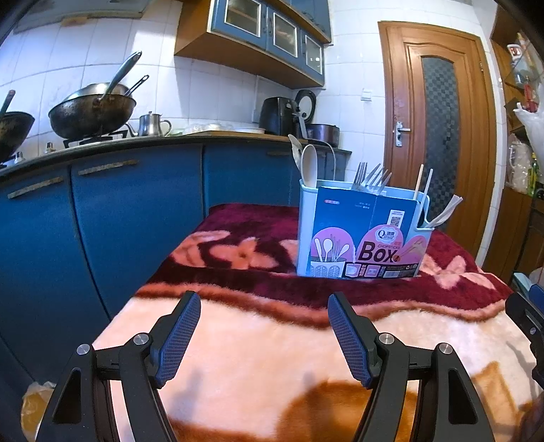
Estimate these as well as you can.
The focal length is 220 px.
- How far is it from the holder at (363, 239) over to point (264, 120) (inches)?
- Just about 47 inches.
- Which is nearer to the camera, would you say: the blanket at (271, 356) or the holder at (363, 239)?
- The blanket is nearer the lens.
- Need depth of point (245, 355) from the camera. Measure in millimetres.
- I'd say 148 millimetres.
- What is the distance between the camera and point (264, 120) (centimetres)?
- About 123 centimetres from the camera.
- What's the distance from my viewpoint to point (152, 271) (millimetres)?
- It's roughly 546 millimetres from the lens.
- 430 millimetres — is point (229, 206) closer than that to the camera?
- No.
